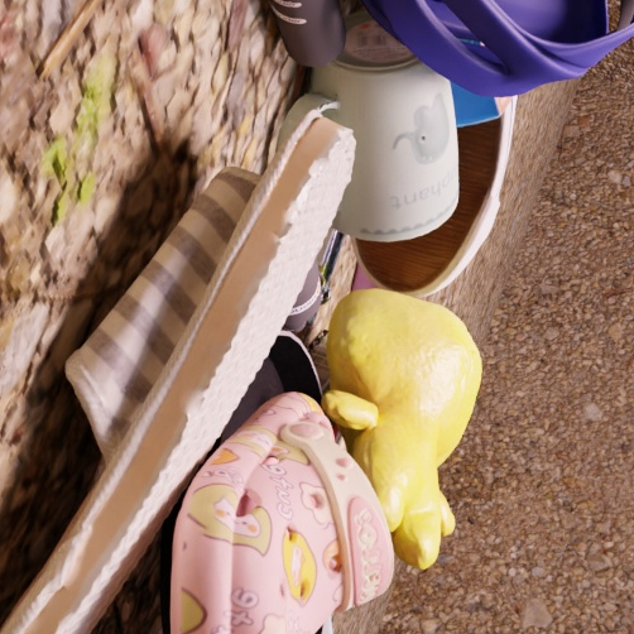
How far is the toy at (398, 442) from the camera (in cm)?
72.9
